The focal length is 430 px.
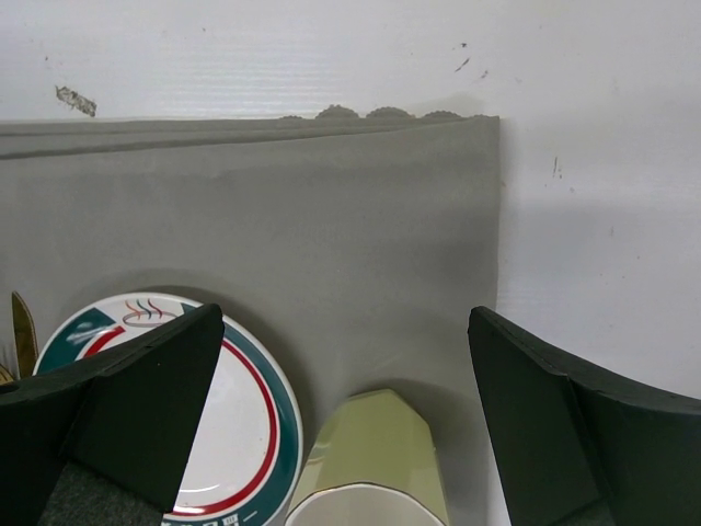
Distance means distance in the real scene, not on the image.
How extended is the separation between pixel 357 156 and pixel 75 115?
0.20 meters

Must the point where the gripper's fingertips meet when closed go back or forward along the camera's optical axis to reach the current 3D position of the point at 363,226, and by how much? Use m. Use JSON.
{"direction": "forward", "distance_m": 0.128}

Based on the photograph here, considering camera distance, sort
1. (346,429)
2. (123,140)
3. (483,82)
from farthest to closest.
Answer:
(123,140), (483,82), (346,429)

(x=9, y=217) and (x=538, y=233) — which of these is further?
(x=9, y=217)

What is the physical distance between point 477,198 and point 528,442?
19.0 centimetres

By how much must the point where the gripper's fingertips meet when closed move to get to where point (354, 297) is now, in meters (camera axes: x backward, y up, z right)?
(-0.138, -0.006, 0.002)

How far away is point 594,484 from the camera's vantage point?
6.6cm

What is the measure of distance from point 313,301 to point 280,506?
0.489ft

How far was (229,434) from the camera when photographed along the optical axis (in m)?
0.31

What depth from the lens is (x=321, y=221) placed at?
278mm

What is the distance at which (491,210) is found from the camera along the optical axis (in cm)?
26.5

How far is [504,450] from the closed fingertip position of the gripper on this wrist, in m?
0.07

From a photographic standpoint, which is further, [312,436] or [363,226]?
[312,436]

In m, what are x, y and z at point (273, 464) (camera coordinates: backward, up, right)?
(-0.306, -0.146, -0.062)

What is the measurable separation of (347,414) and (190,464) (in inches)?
5.85

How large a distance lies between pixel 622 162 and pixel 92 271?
1.186 feet

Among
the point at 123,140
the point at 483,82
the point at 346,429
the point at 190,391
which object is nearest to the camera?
the point at 190,391

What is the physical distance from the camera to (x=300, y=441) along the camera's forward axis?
0.29 metres

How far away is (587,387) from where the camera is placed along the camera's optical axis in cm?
7.6

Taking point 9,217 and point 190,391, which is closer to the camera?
point 190,391

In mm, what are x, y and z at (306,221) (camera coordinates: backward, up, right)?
(-279, 25, -35)

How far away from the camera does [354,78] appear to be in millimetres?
269

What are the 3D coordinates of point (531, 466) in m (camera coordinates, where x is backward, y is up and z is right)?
(-0.091, -0.044, 0.037)

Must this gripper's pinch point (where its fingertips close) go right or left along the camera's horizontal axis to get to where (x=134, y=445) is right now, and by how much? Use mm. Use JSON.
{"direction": "left", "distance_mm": 45}

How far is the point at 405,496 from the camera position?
19.0 centimetres

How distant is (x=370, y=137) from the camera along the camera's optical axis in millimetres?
255

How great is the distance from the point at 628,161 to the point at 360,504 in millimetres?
248
